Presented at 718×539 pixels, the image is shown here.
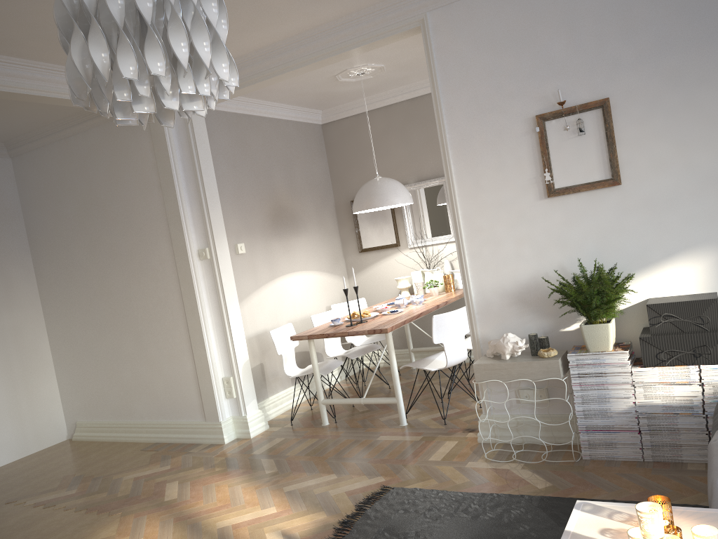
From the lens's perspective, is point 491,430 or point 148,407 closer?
point 491,430

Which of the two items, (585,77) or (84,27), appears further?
(585,77)

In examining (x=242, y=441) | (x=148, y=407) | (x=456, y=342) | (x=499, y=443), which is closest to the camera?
(x=499, y=443)

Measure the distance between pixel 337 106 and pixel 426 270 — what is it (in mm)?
1942

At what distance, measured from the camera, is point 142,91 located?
123 cm

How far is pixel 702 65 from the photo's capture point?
3098 millimetres

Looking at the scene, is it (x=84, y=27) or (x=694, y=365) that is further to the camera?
(x=694, y=365)

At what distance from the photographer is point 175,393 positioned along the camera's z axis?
5.09 meters

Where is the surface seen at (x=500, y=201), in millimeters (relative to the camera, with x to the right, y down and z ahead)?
(838, -464, 3690)

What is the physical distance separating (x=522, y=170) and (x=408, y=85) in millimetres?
2762

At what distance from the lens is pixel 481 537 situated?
276 centimetres

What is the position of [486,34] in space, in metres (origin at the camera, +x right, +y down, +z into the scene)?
(0.74, -1.42, 3.59)

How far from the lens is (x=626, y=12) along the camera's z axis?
10.6 ft

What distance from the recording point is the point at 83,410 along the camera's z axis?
18.8 ft

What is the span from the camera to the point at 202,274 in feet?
16.1

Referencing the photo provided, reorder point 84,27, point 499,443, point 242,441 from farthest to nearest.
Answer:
1. point 242,441
2. point 499,443
3. point 84,27

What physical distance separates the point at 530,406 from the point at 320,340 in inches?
113

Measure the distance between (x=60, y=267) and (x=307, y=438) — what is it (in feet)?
9.24

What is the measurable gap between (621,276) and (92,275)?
13.9 ft

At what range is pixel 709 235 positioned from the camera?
3187 mm

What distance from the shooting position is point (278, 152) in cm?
594

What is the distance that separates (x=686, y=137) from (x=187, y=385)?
3.90 metres

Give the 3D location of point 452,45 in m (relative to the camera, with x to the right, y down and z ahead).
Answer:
(0.56, -1.39, 3.70)
